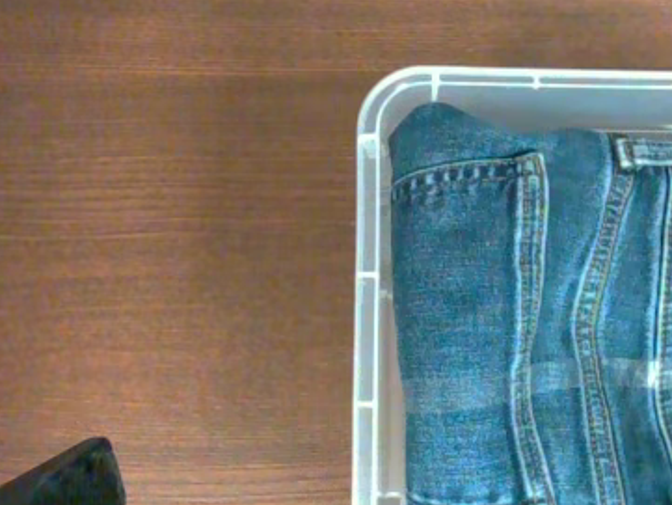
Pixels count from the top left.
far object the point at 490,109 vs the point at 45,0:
The point at 45,0
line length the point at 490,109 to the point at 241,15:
228 mm
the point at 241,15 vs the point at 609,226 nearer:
The point at 609,226
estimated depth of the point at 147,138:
417 mm
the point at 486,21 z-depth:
399 mm
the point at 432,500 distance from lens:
220 mm
